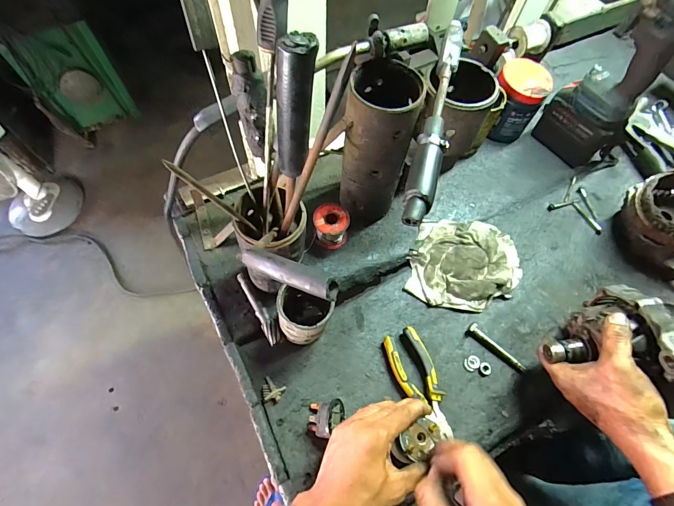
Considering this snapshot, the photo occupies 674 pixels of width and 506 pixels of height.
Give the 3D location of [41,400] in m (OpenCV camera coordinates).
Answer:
(-1.034, 0.515, 1.240)

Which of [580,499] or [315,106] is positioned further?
[315,106]

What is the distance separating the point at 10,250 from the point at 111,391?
73.9cm

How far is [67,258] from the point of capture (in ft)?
4.867

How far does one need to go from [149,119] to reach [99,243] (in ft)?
2.640

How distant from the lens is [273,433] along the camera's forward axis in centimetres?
45.2

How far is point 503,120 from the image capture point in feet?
2.136

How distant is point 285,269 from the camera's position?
0.811ft

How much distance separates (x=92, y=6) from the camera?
60.20 inches

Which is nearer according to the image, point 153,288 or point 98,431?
point 98,431

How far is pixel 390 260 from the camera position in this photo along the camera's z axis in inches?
22.68

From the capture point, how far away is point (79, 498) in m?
1.106

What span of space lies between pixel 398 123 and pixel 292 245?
0.625 feet

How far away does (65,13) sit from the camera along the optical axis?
1.420 metres

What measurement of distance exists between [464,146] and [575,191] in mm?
335

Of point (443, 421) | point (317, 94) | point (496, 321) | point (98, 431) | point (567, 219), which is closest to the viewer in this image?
point (443, 421)

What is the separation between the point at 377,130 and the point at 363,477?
368 mm

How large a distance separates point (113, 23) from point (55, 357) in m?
1.460

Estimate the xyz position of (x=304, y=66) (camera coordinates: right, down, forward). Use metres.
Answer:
(-0.023, -0.134, 0.255)

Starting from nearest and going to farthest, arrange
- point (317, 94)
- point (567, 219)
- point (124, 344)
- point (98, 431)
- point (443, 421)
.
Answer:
point (443, 421)
point (567, 219)
point (317, 94)
point (98, 431)
point (124, 344)

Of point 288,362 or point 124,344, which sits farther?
point 124,344

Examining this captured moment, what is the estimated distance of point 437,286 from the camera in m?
0.548

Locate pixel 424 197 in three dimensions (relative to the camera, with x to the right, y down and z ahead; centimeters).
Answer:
(8.3, -5.3, 33.5)
